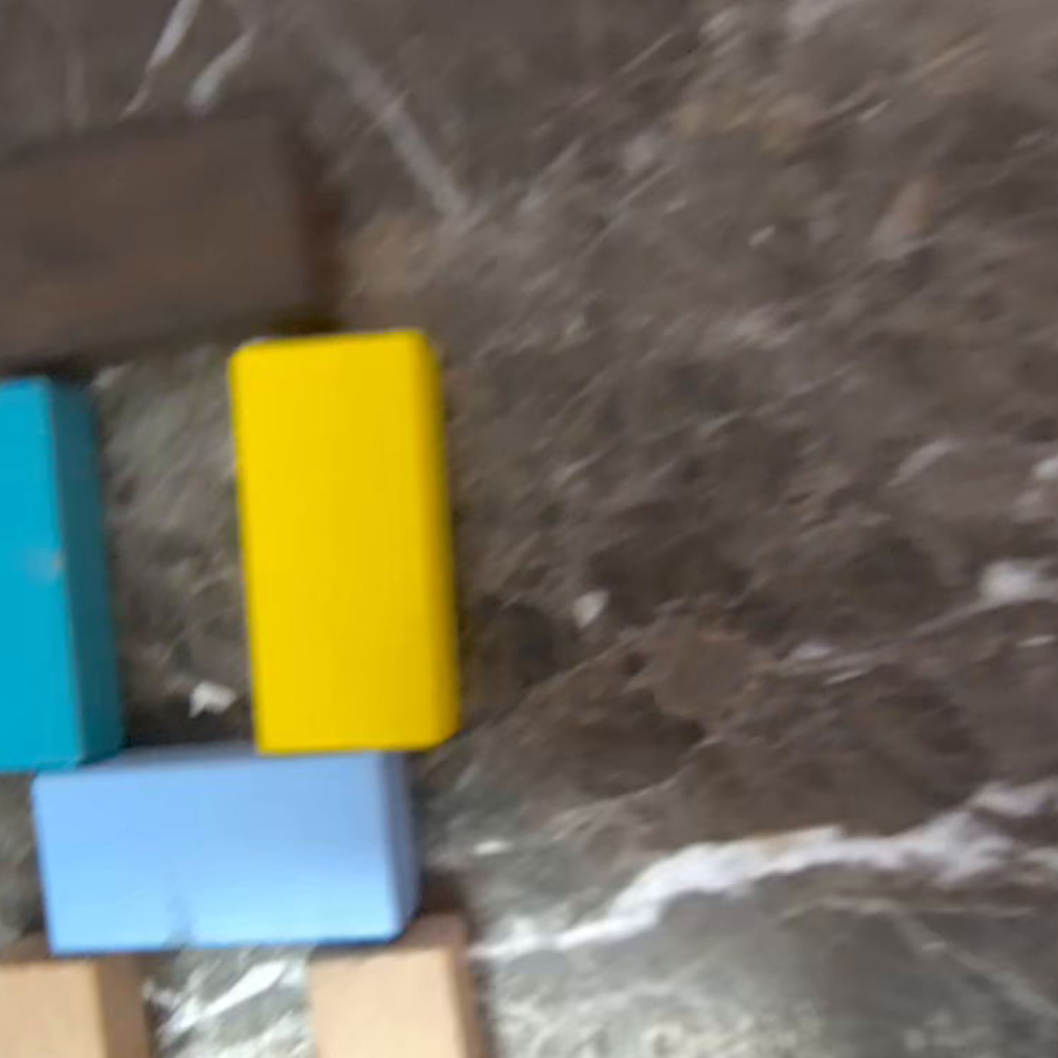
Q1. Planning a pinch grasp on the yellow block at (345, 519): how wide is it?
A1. 33 millimetres.

